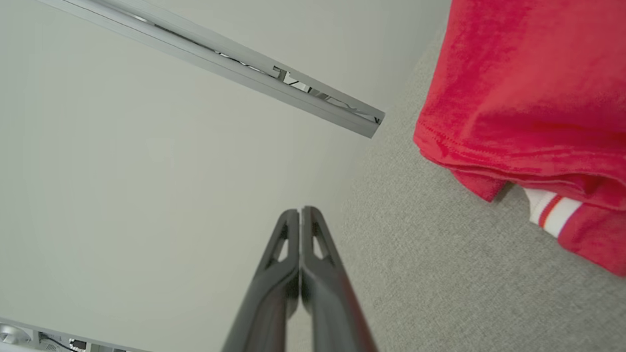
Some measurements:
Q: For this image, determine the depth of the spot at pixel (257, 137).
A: approximately 72.6 centimetres
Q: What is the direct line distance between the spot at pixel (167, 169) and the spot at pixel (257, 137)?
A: approximately 22.7 centimetres
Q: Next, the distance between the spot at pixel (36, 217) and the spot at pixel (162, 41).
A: approximately 56.4 centimetres
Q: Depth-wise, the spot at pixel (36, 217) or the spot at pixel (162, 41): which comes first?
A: the spot at pixel (162, 41)
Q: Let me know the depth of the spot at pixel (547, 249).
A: approximately 16.1 centimetres
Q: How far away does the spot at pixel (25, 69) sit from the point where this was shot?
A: approximately 62.8 centimetres
